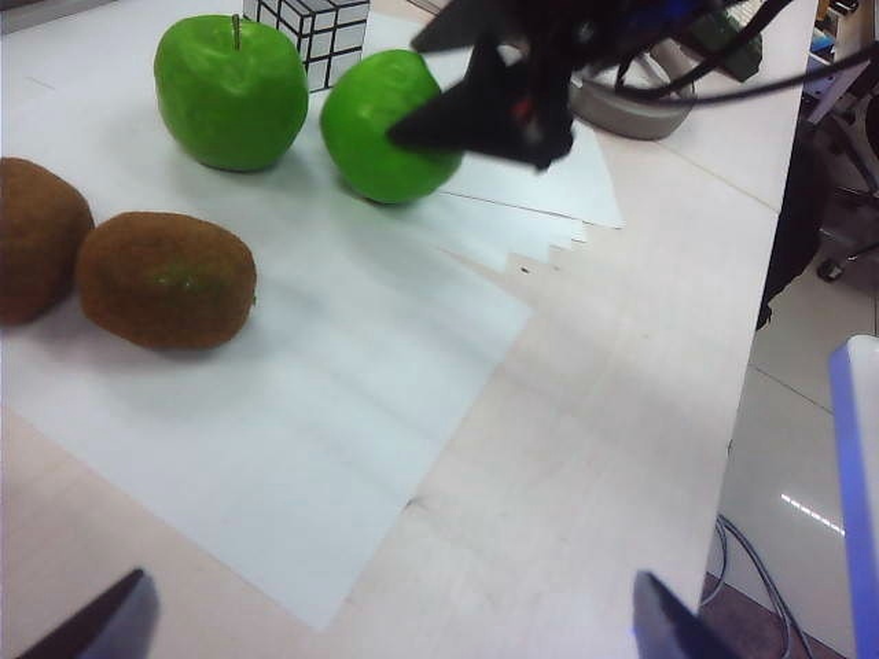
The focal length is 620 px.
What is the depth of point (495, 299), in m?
0.365
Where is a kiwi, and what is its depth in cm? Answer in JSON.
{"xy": [166, 280], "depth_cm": 25.1}
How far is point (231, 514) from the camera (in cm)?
24.9
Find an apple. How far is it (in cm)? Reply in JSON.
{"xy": [230, 74], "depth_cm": 30.9}
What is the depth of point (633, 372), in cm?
36.4
